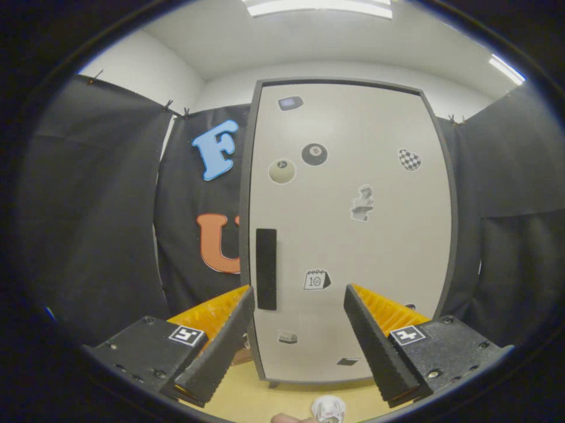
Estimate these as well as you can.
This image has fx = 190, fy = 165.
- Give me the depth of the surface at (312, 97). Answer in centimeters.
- 31.4 centimeters
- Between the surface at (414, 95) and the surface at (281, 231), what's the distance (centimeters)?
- 45.3 centimeters
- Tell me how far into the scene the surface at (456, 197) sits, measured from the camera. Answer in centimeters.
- 23.1 centimeters
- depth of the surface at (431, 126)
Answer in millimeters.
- 253 millimeters
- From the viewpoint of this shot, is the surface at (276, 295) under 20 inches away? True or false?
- true
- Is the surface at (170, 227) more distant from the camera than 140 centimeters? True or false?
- false
